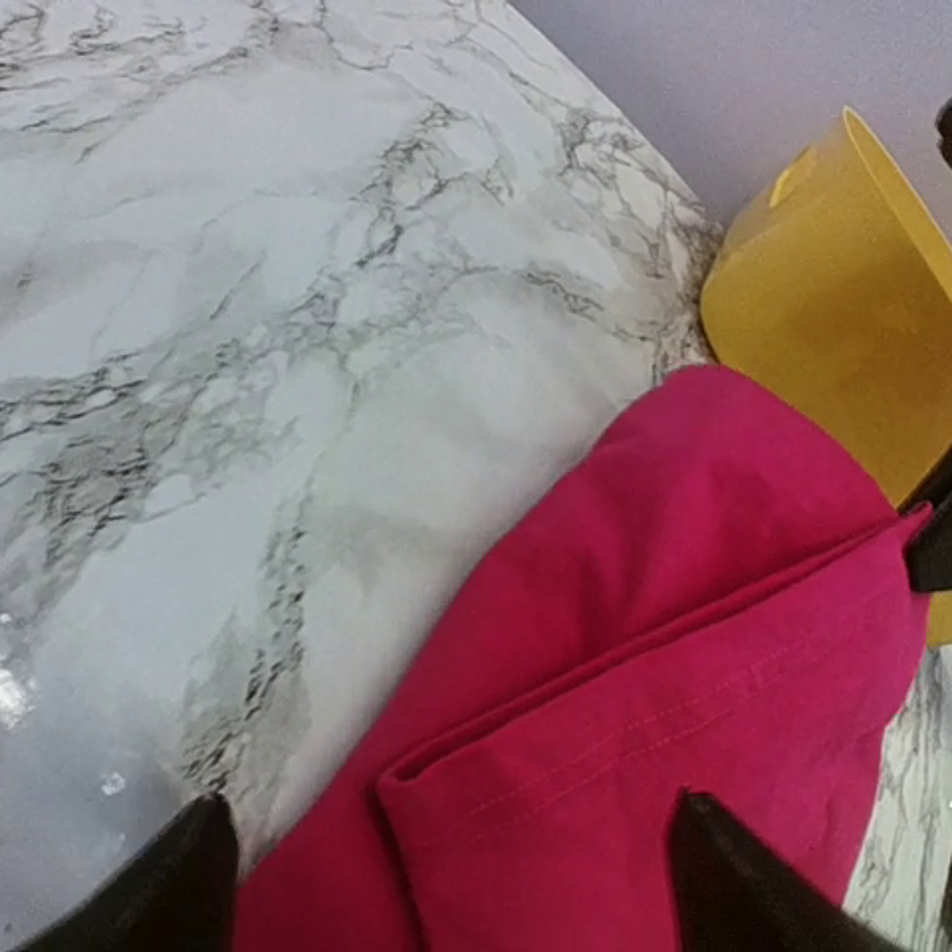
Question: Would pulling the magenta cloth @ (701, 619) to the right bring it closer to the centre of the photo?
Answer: No.

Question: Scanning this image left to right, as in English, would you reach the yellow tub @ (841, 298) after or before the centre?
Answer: After.

